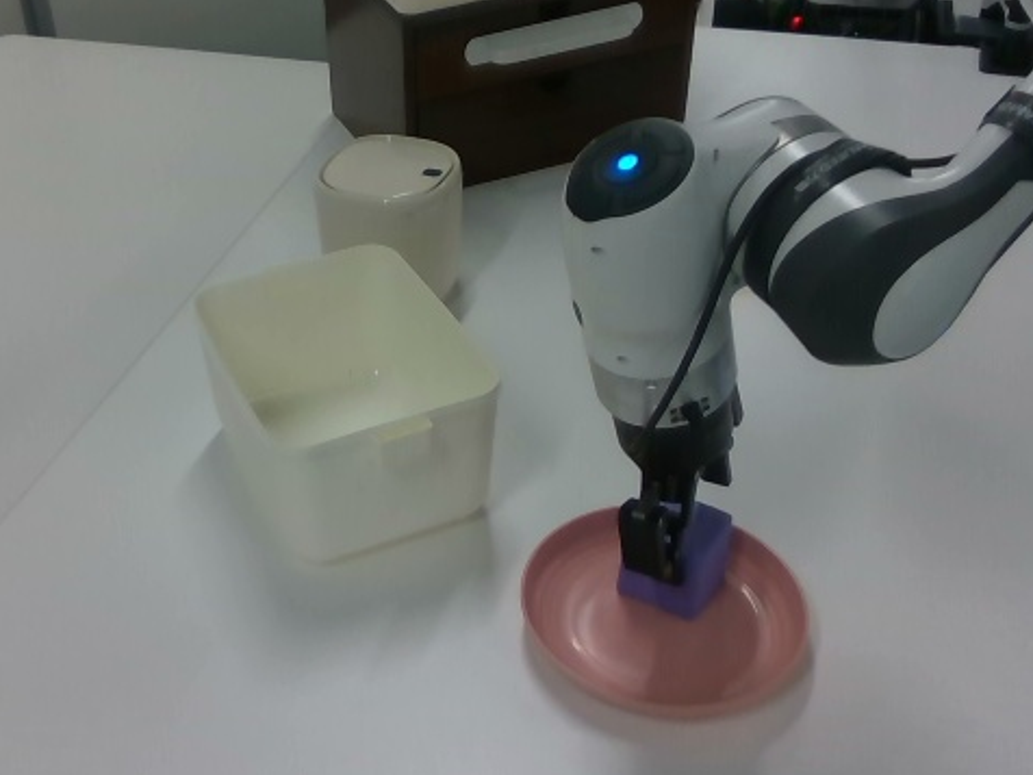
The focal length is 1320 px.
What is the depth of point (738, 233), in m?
0.73
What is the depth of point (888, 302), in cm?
66.1
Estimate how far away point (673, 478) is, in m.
0.85
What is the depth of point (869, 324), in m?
0.67
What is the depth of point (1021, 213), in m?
0.68
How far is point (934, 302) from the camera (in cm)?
66.7
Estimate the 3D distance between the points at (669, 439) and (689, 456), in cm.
2.2
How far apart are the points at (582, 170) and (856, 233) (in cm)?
14.3
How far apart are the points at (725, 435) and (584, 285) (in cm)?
17.1
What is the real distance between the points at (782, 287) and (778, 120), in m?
0.10
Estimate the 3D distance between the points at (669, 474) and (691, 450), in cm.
2.6
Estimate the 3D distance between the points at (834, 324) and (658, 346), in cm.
10.4
